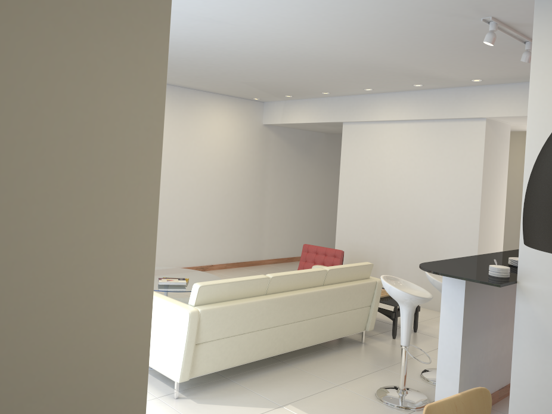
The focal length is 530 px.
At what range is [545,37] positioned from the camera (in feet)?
11.4

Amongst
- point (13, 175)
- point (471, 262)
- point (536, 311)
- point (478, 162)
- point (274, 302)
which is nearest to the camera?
point (13, 175)

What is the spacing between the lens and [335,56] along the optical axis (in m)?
5.85

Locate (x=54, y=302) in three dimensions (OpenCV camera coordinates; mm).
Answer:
(-760, 325, 1841)

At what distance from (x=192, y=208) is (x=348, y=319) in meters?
4.39

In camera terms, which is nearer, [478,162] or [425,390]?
[425,390]

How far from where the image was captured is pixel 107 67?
6.17 ft

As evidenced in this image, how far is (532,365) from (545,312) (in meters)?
0.37

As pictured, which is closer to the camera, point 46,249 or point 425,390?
point 46,249

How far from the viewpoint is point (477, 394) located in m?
2.53

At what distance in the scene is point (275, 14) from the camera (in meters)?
4.40

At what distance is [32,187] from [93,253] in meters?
0.32

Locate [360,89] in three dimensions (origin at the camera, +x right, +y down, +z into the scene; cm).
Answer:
(129, -180, 796)

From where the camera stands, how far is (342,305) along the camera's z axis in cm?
550

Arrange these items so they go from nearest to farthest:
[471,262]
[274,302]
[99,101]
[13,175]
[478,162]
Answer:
[13,175], [99,101], [471,262], [274,302], [478,162]

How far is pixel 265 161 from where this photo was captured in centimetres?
1034

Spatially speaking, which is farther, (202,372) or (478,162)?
(478,162)

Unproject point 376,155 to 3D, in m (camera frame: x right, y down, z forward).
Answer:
(1.61, -0.82, 8.39)

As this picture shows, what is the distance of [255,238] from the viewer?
10.3 metres

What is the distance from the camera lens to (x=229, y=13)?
14.7 ft

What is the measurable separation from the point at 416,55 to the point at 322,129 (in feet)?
16.2

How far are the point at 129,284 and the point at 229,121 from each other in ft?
25.7

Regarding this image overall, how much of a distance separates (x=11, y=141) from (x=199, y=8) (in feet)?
10.1
